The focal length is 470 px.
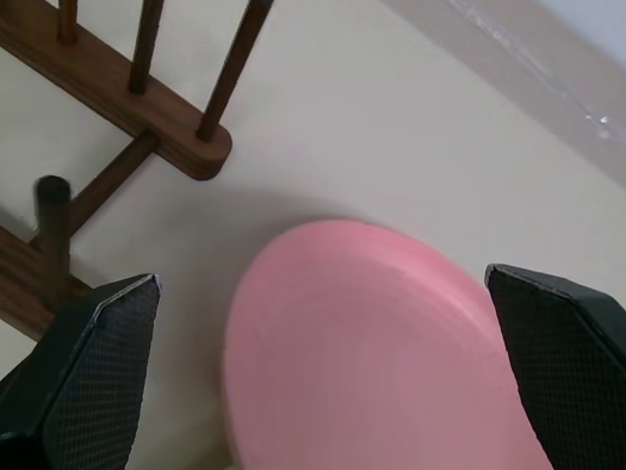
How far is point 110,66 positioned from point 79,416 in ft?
0.675

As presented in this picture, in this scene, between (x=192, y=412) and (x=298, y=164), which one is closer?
(x=192, y=412)

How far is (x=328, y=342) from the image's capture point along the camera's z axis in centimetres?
22.1

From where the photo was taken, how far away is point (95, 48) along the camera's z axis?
0.733 feet

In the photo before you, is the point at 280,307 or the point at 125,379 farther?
the point at 280,307

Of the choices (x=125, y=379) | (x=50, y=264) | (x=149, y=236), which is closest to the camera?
(x=125, y=379)

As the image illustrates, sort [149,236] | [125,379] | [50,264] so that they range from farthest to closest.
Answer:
[149,236] → [50,264] → [125,379]

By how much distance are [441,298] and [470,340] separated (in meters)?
0.029

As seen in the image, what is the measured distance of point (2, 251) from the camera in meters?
0.164

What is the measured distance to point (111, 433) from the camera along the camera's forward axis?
0.233 feet

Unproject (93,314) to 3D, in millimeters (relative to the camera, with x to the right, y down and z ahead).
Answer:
(-34, 12, 70)

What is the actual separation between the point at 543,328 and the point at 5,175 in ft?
0.667

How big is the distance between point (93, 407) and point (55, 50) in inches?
8.10

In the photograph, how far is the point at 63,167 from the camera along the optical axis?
8.02 inches

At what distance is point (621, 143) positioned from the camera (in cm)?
52.1

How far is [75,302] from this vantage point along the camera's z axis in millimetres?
74

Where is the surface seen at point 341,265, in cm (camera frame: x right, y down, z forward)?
(1.4, 1.6, 24.0)

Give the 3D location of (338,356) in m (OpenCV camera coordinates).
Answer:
(0.011, 0.057, 0.221)

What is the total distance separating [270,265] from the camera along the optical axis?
214 mm

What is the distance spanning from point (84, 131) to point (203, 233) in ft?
0.243

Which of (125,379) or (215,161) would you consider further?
(215,161)

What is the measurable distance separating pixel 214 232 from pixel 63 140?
0.081 metres

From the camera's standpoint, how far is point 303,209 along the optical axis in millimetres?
260
